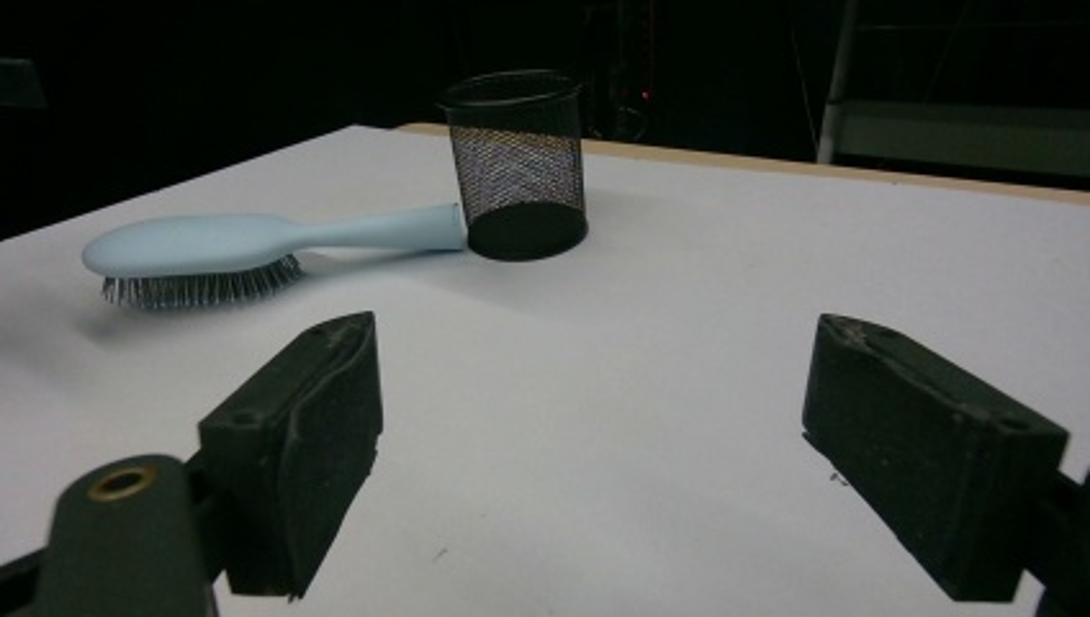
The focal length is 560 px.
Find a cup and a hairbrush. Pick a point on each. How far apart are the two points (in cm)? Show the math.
Cup: pixel (515, 160), depth ≈ 32.0 cm
Hairbrush: pixel (219, 242), depth ≈ 32.5 cm
Offset in the image plane ≈ 17.9 cm
Depth offset = 32.5 - 32.0 = 0.5 cm
Distance = √(offset in the image plane² + depth offset²) = √(17.9² + 0.5²) = 17.9 cm
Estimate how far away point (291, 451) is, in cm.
6.6
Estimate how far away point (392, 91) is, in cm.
153.6
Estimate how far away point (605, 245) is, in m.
0.36
